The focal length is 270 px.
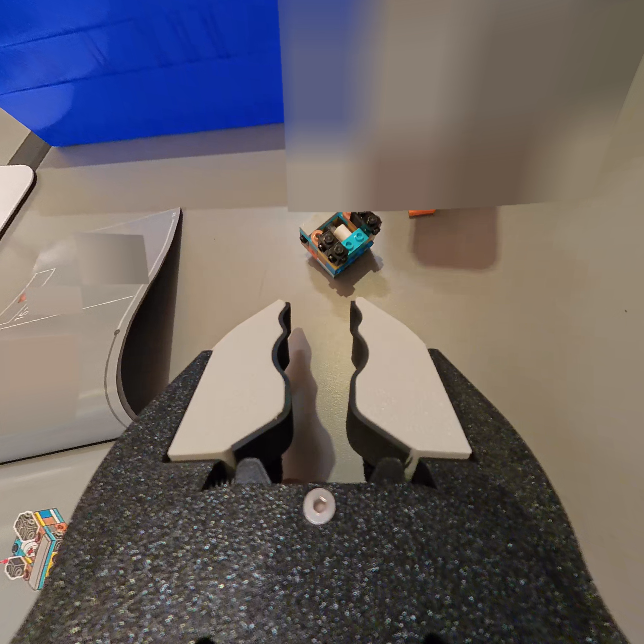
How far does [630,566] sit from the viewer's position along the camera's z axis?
105mm

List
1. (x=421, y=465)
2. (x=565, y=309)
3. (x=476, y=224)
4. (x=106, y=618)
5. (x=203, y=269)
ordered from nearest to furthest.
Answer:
(x=106, y=618) → (x=421, y=465) → (x=565, y=309) → (x=476, y=224) → (x=203, y=269)

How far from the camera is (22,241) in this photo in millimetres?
237

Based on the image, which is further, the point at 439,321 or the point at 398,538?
the point at 439,321

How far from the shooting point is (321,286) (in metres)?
0.172

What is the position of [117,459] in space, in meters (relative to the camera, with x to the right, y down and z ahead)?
(-0.046, 0.031, 0.061)

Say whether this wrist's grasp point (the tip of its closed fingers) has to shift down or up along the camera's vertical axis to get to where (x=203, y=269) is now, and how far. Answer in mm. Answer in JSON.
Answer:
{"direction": "up", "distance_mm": 28}

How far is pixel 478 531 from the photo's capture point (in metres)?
0.047

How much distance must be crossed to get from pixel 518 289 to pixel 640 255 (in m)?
0.065

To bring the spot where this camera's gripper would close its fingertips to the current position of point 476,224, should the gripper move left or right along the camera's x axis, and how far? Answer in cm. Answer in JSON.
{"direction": "right", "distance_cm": 9.7}

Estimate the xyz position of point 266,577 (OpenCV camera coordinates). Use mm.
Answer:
(-9, 39, 41)

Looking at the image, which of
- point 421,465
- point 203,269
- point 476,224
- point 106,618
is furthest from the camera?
point 203,269

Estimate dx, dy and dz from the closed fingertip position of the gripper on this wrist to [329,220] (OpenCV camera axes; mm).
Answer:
(4, -49, 11)

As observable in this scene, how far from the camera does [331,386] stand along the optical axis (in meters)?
0.149

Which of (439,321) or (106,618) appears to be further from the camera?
(439,321)

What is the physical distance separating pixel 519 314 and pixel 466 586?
0.141 meters

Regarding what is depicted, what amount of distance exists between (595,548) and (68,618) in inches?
6.63

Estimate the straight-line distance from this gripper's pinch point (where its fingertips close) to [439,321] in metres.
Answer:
0.067

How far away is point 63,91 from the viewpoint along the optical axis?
22.2 cm

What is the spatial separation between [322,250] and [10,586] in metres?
0.214

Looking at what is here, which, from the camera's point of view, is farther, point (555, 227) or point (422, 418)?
point (555, 227)

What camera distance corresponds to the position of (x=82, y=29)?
0.590 feet

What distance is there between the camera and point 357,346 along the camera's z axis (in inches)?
4.09

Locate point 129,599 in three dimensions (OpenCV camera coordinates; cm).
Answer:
(-2.8, 4.1, 4.0)

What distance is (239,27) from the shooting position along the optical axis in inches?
6.74

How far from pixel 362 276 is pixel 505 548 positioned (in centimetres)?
14.2

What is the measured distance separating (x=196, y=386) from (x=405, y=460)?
0.198 ft
